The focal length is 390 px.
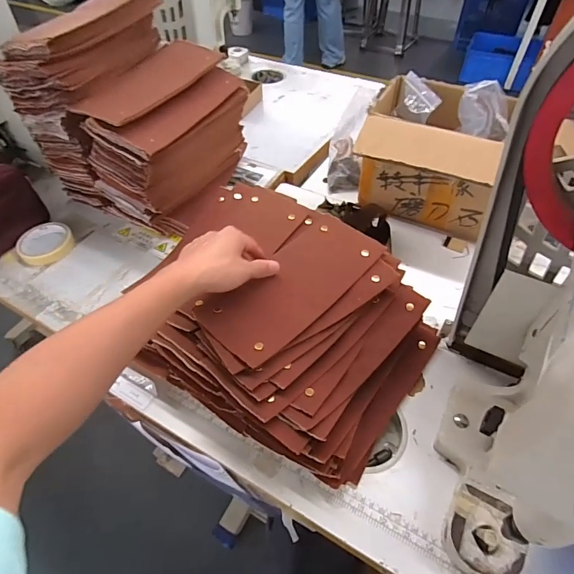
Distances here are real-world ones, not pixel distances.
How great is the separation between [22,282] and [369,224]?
58.6cm

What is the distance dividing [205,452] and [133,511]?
46.3cm

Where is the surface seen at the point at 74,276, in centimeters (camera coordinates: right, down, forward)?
(-35.1, -1.8, 64.8)

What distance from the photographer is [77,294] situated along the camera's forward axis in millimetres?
627

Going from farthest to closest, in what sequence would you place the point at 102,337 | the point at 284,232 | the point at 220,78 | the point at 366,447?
the point at 220,78, the point at 284,232, the point at 366,447, the point at 102,337

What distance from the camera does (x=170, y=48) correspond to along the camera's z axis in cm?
70.7

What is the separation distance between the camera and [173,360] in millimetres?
478

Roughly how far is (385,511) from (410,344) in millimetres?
207

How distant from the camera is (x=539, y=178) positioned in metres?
0.351

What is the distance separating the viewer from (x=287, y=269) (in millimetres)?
546

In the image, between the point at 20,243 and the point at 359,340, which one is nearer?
the point at 359,340

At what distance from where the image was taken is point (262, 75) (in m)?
1.084

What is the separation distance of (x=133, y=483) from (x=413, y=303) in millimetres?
687

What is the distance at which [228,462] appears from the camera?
0.469m

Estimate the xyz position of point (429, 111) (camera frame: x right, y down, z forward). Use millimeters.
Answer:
(228, -280, 629)

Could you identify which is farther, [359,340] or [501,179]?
[359,340]

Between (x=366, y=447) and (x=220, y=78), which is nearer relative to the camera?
(x=366, y=447)

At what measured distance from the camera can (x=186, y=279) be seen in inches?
15.70

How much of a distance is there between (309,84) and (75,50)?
64.6 cm

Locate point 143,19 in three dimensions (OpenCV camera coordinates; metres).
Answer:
(-0.240, -0.446, 0.655)

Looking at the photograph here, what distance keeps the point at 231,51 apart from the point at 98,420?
102.6 cm

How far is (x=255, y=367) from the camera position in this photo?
1.436 ft

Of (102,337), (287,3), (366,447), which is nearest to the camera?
(102,337)
